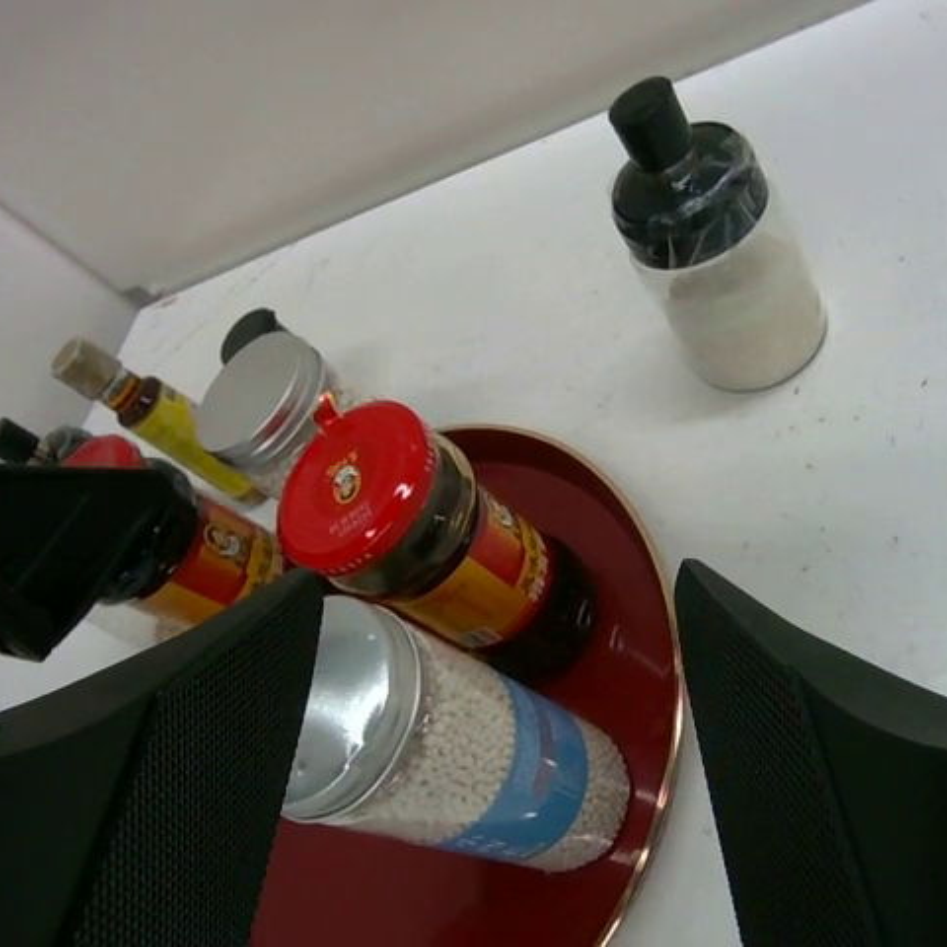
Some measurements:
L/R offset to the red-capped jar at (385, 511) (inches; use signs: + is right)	-1.5
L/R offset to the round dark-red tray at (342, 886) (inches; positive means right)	-3.0
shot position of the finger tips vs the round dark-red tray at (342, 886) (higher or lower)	higher
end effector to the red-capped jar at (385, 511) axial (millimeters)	71
